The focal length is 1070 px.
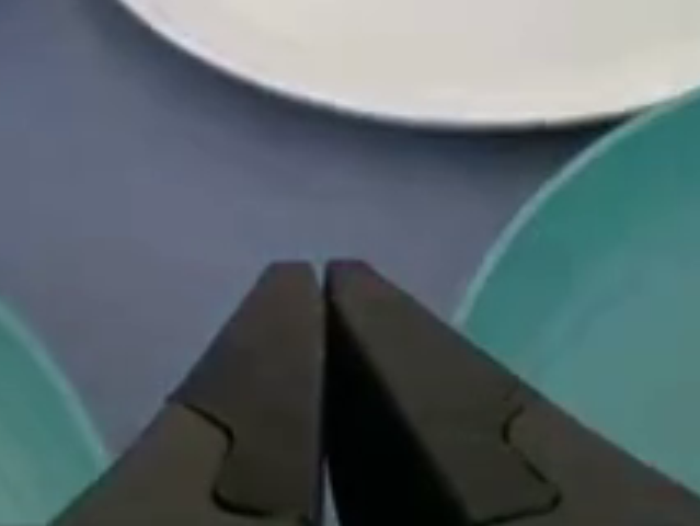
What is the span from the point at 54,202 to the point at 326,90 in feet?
0.25

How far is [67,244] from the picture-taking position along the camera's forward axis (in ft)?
0.84

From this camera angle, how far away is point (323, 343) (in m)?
0.09

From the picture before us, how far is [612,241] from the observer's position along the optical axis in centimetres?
25.3

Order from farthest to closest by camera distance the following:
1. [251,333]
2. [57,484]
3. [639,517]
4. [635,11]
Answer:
[635,11]
[57,484]
[251,333]
[639,517]

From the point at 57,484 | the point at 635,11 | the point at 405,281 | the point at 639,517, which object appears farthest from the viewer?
the point at 635,11

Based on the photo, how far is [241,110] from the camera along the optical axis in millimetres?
284

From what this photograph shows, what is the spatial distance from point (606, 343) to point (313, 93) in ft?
0.31

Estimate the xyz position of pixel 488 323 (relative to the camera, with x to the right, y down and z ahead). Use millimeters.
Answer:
(28, 12, 234)

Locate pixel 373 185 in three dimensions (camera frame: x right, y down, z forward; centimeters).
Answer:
(0.5, -1.9, 26.9)

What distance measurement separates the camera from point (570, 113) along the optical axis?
275mm

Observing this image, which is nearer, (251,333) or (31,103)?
(251,333)

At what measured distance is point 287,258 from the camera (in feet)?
0.84

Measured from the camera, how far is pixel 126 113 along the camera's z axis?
0.28m

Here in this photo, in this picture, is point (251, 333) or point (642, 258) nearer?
point (251, 333)

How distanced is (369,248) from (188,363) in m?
0.05

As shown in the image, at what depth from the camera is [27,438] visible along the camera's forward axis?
21.0 cm

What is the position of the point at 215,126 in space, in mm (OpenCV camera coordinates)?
(-36, -36, 280)

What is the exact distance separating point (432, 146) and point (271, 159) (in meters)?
0.04

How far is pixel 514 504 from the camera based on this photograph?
65 mm

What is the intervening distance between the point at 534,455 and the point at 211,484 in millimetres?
21

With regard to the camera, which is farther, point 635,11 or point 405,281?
point 635,11
